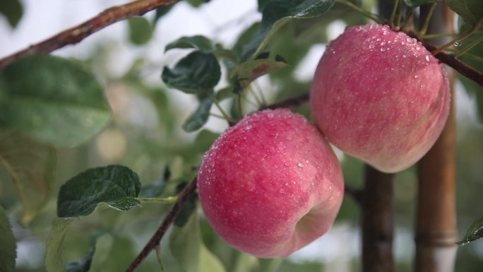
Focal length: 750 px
### Estimate the physical length of the green stem at pixel 158,199 from the picture.
2.3 cm.

### Checking: how far is the dew-covered apple at pixel 271,184 from the green stem at pixel 158,199?
Somewhere around 6.7 cm.

### Is the dew-covered apple at pixel 271,184's width under 5 cm?
No

